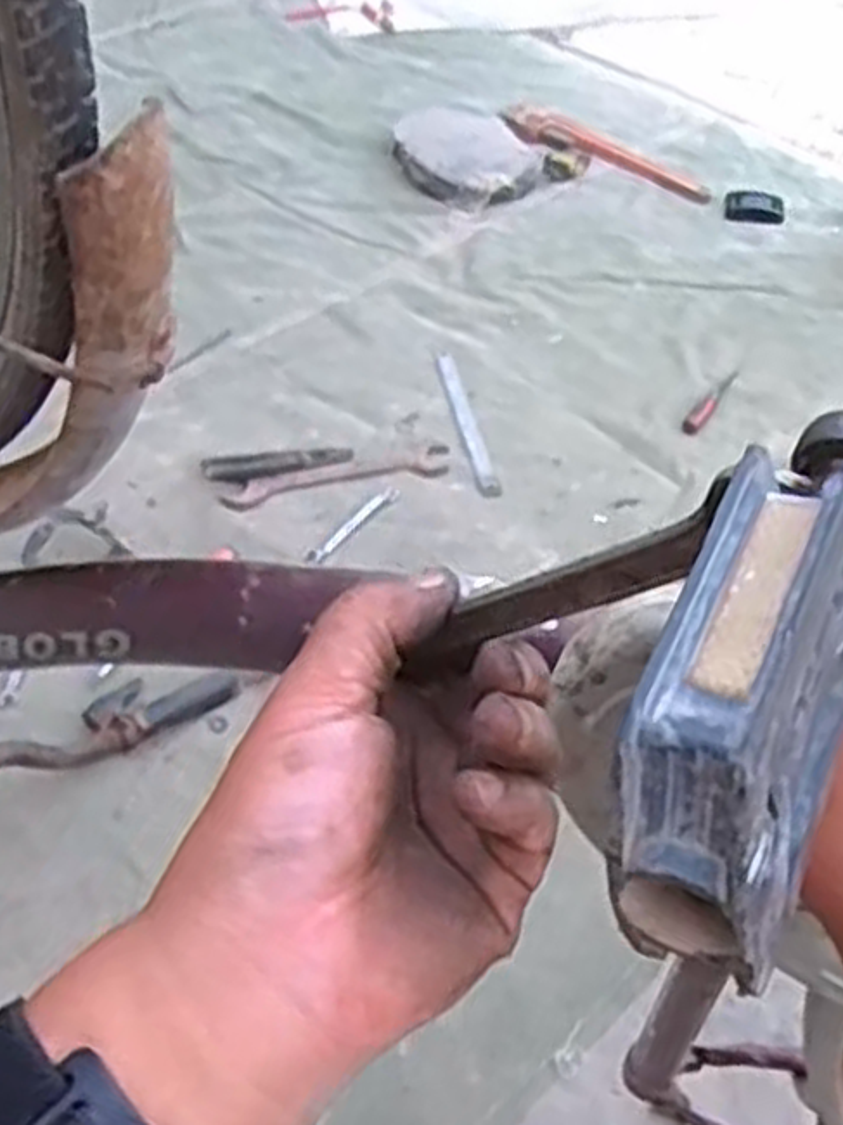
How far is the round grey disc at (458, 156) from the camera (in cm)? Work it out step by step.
Opposite edges: (392, 134), (542, 165)
Real size ≈ 22.3 cm
Size in the image = √((542 - 392)² + (165 - 134)²) = 153 px
Focal length ≈ 1220 px
Distance = focal length · real size / size in the image = 1220 · 22.3 / 153 = 177.8 cm
